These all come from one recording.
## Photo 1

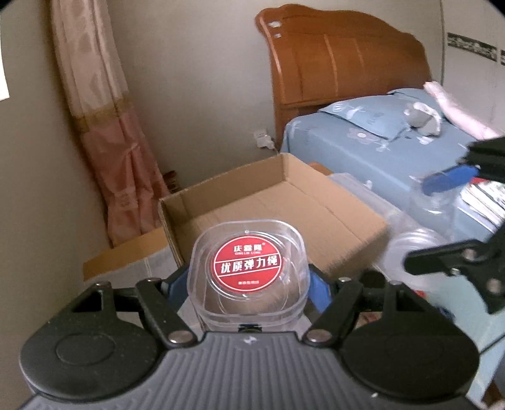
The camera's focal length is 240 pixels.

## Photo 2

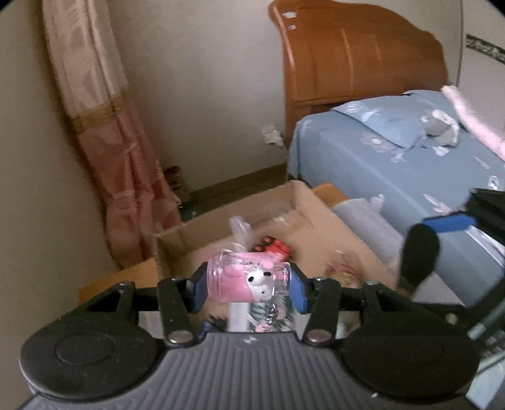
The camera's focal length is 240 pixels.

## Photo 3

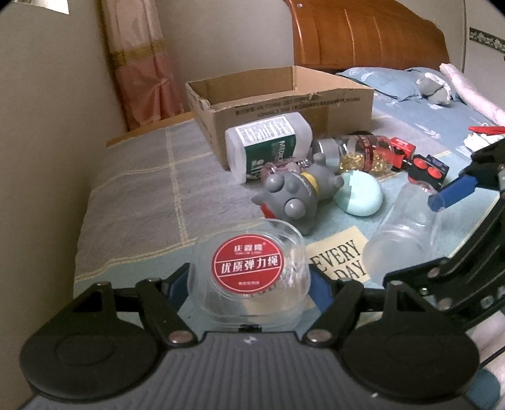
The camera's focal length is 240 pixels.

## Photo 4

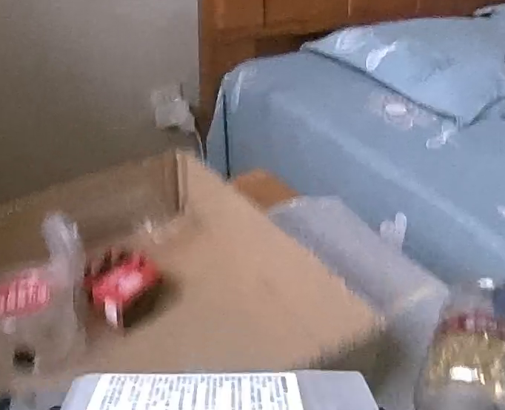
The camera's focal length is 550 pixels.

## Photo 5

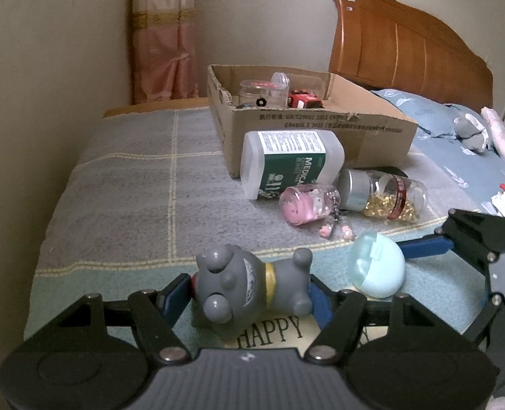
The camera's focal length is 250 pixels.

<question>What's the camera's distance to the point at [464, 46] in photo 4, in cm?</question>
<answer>Roughly 116.5 cm from the viewpoint.</answer>
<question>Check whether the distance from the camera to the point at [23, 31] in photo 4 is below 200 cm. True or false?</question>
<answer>true</answer>
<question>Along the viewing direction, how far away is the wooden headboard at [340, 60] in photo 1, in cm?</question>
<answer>I'd say 106.9 cm.</answer>
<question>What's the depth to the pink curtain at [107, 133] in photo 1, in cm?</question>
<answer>Looks like 65.2 cm.</answer>
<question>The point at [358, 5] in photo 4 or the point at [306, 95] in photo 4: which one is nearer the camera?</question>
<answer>The point at [306, 95] in photo 4 is closer to the camera.</answer>
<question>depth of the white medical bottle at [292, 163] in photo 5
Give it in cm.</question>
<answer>The white medical bottle at [292, 163] in photo 5 sits about 20.5 cm away.</answer>
